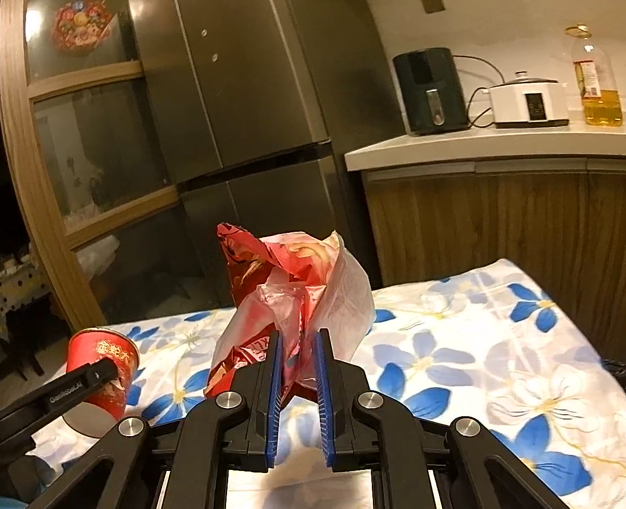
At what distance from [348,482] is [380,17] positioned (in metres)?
1.475

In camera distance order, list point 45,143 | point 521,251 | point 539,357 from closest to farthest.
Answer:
point 539,357 → point 521,251 → point 45,143

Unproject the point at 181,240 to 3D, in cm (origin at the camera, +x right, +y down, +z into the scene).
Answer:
(-57.4, -6.2, 130.4)

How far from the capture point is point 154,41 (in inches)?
34.47

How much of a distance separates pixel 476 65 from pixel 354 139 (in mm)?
636

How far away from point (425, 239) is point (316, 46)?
613 mm

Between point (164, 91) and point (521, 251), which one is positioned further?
point (164, 91)

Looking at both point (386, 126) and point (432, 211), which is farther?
point (386, 126)

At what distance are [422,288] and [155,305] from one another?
1.148 metres

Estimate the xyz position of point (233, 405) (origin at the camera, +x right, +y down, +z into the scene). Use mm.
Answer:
(-20, 39, 73)

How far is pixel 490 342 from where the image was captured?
11.10 inches

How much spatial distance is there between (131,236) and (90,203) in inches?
8.60

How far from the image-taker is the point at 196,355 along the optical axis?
0.363 metres

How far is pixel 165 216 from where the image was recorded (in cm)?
123.4

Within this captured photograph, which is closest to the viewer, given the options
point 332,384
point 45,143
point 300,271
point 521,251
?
point 332,384

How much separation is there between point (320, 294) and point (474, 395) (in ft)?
0.606

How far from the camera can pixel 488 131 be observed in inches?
28.59

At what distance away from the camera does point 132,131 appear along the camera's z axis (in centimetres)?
110.3

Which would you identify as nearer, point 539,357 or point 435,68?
point 539,357

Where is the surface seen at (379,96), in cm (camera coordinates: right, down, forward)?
(24.7, -57.7, 103.9)

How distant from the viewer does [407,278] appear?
90.9 centimetres

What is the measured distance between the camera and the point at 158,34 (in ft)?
2.782

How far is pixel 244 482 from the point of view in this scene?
0.186 metres
